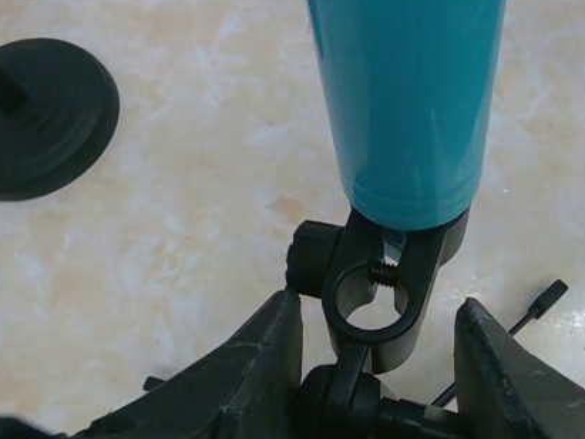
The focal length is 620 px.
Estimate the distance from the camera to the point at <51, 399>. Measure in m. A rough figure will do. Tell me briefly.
The point at <51, 399> sits about 0.33 meters away.
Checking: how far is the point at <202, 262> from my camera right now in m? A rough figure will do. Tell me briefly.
It's 0.35 meters away.
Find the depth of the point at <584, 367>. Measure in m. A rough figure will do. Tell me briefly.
It's 0.29 meters away.
